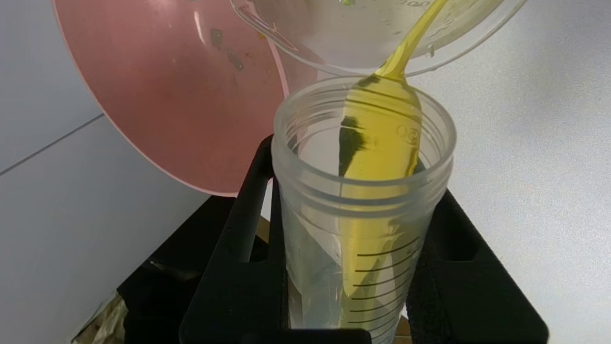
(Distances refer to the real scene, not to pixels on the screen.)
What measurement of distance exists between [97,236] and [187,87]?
351 millimetres

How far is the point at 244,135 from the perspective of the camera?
0.247 m

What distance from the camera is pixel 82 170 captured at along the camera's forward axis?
0.405 meters

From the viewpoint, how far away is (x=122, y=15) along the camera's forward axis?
8.77 inches

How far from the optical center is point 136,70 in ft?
0.791

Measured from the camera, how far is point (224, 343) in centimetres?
6.4

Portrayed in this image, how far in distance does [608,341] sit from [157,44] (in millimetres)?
347

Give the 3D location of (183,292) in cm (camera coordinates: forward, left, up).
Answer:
(79.2, 24.9, -24.5)

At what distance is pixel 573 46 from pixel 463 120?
6.2cm

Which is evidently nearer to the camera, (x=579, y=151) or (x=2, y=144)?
(x=579, y=151)

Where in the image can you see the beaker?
(345,18)

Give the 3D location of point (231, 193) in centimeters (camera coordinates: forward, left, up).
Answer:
(21.9, 4.2, -1.2)

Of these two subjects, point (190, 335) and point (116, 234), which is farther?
point (116, 234)

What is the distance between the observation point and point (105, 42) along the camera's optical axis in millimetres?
224

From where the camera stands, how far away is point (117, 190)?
48.8 cm

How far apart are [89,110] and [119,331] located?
0.547 meters

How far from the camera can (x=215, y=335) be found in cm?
6.5

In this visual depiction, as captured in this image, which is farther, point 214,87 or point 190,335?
point 214,87
